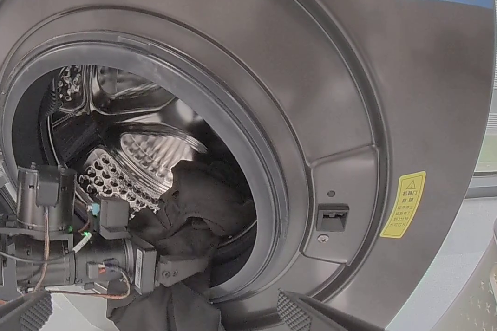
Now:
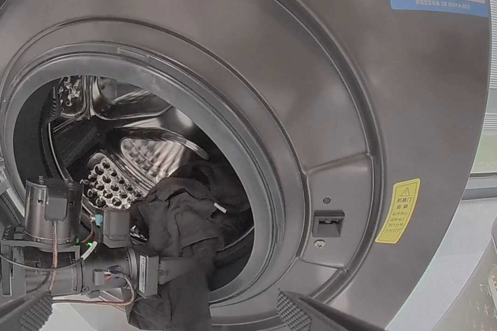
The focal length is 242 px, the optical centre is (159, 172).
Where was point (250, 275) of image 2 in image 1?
[252, 270]
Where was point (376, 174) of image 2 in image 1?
[382, 167]
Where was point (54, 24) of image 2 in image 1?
[53, 14]
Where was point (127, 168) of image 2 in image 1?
[127, 163]
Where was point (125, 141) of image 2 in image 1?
[125, 136]
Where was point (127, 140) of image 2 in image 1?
[126, 136]
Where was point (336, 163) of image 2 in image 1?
[341, 155]
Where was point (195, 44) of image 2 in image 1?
[198, 32]
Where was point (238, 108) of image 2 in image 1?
[242, 98]
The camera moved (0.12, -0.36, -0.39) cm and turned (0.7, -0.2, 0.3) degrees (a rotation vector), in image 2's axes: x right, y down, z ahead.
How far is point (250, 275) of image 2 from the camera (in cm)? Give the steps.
Match in image 1: (252, 270)
Lens distortion: too large to triangulate
Depth ≈ 20.8 cm
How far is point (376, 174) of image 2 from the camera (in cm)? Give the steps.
Match in image 1: (382, 167)
Lens distortion: too large to triangulate
Depth ≈ 11.3 cm
